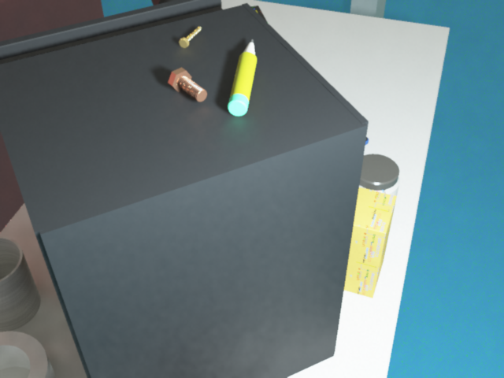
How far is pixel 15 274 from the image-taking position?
0.782 m

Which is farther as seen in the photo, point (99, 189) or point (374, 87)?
point (374, 87)

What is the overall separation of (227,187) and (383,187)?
1.368 ft

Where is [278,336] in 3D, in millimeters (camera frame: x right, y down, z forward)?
(29, 163, 704)

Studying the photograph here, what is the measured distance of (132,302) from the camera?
552 mm

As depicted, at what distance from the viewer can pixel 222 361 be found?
0.684m

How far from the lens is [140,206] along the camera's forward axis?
0.485 meters

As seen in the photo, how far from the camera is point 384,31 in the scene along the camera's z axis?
136.7 cm

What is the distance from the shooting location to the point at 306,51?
1.311 metres

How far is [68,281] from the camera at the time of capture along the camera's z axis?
501 mm

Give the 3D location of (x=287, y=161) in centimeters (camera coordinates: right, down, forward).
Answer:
(3.0, -2.3, 52.8)

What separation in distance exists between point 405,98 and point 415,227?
874mm

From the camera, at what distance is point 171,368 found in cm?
64.6

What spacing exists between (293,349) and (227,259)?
21.4 centimetres

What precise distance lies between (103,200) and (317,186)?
191mm

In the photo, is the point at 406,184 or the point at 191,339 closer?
the point at 191,339

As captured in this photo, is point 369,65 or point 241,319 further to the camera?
point 369,65
